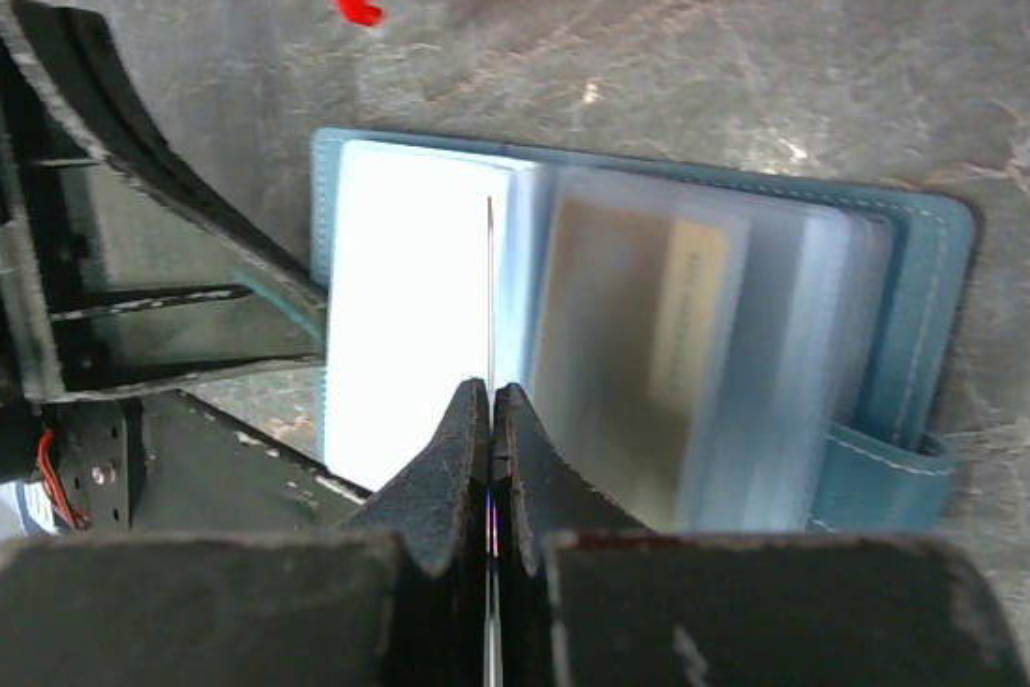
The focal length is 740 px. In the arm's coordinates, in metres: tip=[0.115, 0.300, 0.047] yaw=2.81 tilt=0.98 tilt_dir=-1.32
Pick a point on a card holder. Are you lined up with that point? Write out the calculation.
Card holder: at (886, 472)
Going straight down, the gripper lands at: (549, 384)
Error right in the picture ~ 0.068 m
Error up in the picture ~ -0.008 m
Picture right, in the arm's axes = (cos(yaw), sin(yaw)) = (cos(2.81), sin(2.81)) = (-0.946, 0.326)
Picture up, in the arm's axes = (-sin(yaw), cos(yaw)) = (-0.326, -0.946)
Move = error right * picture right + error up * picture up = 0.068 * (-0.946, 0.326) + (-0.008) * (-0.326, -0.946) = (-0.062, 0.030) m
Target = tip + move = (0.115, 0.300) + (-0.062, 0.030) = (0.053, 0.330) m
Distance to move = sqrt((-0.062)**2 + 0.030**2) = 0.069 m
Lined up (within 0.02 m)? 0.069 >= 0.02, so no
